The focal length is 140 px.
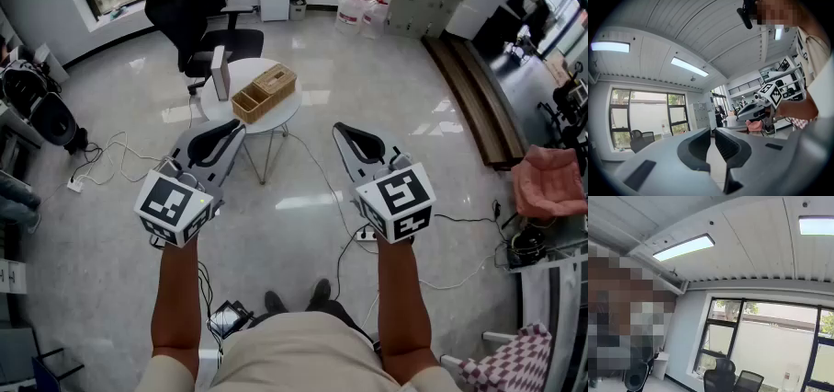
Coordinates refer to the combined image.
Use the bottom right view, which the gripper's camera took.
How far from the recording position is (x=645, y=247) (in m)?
2.836

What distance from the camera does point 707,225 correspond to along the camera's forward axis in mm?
2035

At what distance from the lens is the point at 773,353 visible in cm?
253.1

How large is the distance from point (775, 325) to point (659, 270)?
3.285m

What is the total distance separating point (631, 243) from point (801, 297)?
3614 millimetres

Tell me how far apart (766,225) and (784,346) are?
2241 millimetres

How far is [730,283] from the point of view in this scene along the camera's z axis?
3.367m

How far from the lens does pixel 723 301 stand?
150.21 inches

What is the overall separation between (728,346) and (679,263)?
7.638 feet

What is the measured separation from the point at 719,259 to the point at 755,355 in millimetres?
2172

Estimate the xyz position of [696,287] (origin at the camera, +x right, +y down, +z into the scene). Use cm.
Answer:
(-40.8, -19.9, 397.9)

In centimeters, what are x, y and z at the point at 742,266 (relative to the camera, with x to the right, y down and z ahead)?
(62.5, -56.3, 281.6)

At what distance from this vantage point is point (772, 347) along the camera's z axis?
2615 millimetres

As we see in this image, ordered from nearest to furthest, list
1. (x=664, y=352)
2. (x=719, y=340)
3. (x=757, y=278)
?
(x=757, y=278), (x=719, y=340), (x=664, y=352)

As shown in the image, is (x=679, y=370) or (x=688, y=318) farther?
(x=688, y=318)

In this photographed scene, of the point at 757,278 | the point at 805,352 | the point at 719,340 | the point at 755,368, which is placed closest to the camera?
the point at 805,352

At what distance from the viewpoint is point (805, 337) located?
2.350 metres

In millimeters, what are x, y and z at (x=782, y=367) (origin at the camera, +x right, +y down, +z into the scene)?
(1494, 1398, 2306)

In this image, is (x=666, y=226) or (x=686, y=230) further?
(x=686, y=230)

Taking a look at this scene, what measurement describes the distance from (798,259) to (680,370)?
3576 mm

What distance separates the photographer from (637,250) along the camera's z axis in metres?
2.651

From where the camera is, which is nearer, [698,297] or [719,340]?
[719,340]

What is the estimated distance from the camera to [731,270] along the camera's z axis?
10.038 ft
